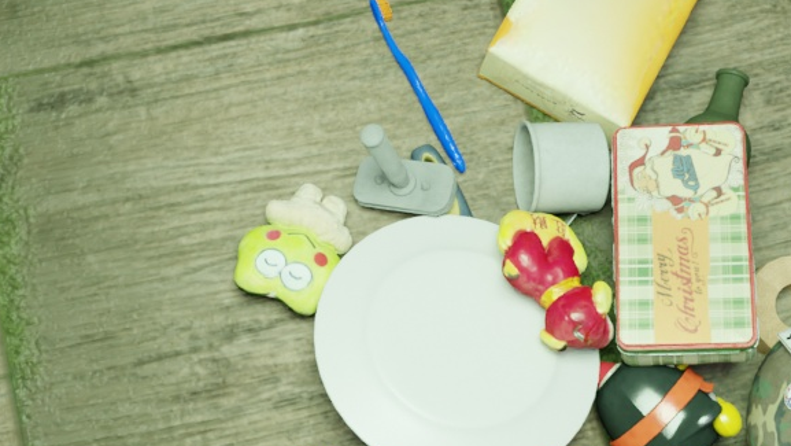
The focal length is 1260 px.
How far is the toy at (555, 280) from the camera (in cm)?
104.1
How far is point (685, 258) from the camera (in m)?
1.021
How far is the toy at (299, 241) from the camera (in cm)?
107.6
